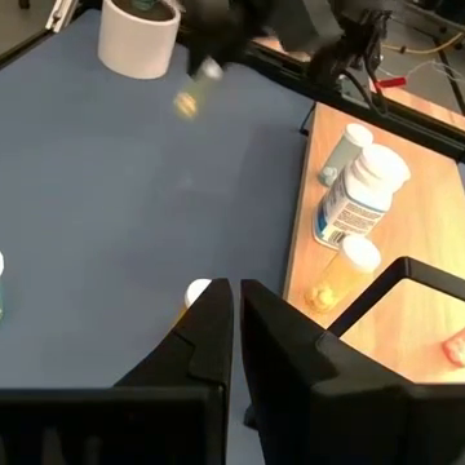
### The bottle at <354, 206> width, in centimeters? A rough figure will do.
5 cm

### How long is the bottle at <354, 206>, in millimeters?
90 mm

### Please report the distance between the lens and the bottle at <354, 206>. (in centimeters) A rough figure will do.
32 cm

